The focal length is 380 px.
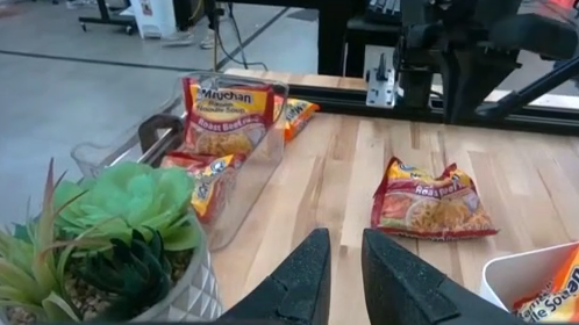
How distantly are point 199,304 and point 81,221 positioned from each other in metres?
0.088

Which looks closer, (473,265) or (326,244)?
(326,244)

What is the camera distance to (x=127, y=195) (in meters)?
0.254

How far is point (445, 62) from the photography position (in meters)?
0.368

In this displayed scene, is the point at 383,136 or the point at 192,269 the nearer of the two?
the point at 192,269

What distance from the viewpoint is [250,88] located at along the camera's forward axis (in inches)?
21.03

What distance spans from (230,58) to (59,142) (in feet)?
5.159

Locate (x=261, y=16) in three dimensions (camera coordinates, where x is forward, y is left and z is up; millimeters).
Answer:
(4403, 318, 1666)

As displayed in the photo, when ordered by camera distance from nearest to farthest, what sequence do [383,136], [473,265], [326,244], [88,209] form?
[326,244] → [88,209] → [473,265] → [383,136]

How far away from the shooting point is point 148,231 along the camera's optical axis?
0.706 ft

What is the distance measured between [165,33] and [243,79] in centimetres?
385.5

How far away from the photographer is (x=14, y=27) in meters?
4.404

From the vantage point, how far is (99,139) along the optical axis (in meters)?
2.379

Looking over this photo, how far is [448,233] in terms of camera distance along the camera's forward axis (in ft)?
1.327

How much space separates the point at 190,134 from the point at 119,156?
0.121m

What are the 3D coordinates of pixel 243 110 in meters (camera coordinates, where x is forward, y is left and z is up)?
(0.535, 0.063, 0.072)

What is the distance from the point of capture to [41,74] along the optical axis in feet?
10.673

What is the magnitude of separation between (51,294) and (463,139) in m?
0.591

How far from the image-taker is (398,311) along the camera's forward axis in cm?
7.2

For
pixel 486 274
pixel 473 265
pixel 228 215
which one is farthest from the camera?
pixel 228 215

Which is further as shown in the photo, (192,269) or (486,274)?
(486,274)

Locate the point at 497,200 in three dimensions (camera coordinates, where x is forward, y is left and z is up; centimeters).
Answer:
(47.6, -27.3, -4.9)

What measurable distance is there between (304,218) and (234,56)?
3244 mm
